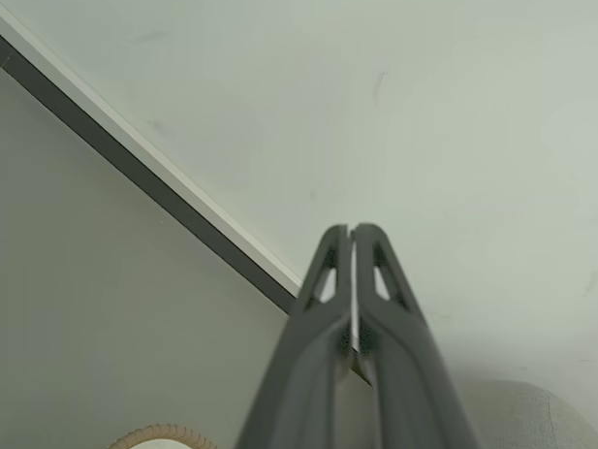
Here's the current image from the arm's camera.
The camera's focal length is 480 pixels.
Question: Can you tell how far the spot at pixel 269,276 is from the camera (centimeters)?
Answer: 77.4

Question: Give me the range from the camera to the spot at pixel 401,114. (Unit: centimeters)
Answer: 56.2

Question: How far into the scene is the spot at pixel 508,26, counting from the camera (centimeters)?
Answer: 47.2

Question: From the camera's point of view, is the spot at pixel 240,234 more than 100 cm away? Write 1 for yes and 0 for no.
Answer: 0

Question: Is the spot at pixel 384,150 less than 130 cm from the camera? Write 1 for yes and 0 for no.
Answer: 1

